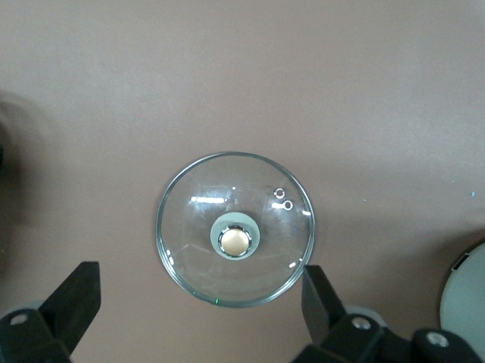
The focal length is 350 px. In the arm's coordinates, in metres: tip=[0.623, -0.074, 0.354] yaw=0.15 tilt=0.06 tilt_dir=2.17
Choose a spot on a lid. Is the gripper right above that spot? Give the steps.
Lid: at (235, 231)
Spot straight below the gripper: (223, 185)
Gap right in the image ~ 0.017 m
Gap up in the image ~ -0.056 m
Image right, in the arm's axes = (cos(yaw), sin(yaw)) = (cos(0.15), sin(0.15)) = (0.989, 0.149)
Image up, in the arm's axes = (-sin(yaw), cos(yaw)) = (-0.149, 0.989)
Move = gap right * image right + gap up * image up = 0.017 * (0.989, 0.149) + (-0.056) * (-0.149, 0.989) = (0.025, -0.053) m
Target = tip + move = (0.623, -0.074) + (0.025, -0.053) = (0.648, -0.127) m
Distance to move = sqrt(0.025**2 + (-0.053)**2) = 0.059 m
Lined up (within 0.02 m)? 0.059 >= 0.02, so no
